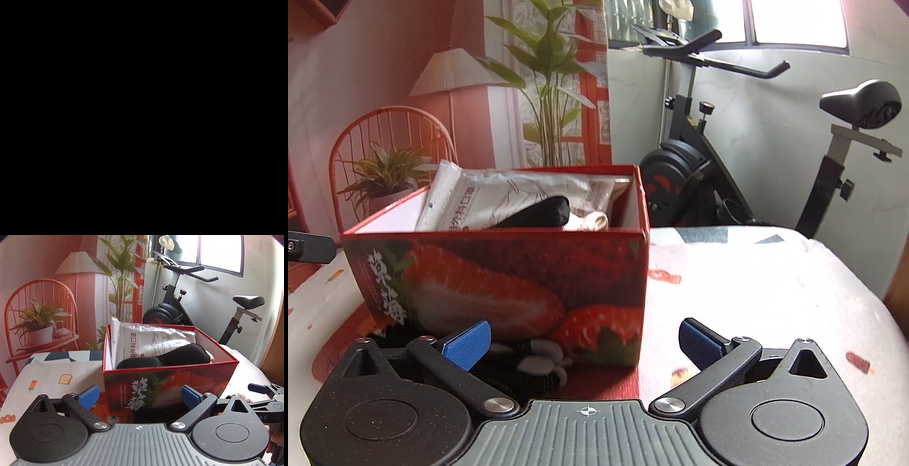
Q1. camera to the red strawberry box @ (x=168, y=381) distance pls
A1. 23.2 cm.

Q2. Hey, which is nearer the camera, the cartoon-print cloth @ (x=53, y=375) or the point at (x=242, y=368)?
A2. The closer one is the cartoon-print cloth @ (x=53, y=375).

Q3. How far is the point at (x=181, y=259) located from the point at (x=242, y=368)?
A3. Looks like 138.0 cm.

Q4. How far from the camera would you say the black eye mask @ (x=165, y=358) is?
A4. Maybe 34.2 cm.

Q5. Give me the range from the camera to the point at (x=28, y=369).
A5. The camera is 35.5 cm from the point at (x=28, y=369).

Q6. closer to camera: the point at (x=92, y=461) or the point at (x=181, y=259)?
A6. Pretty sure it's the point at (x=92, y=461).

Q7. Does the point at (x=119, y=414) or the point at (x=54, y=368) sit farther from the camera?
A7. I think the point at (x=54, y=368).

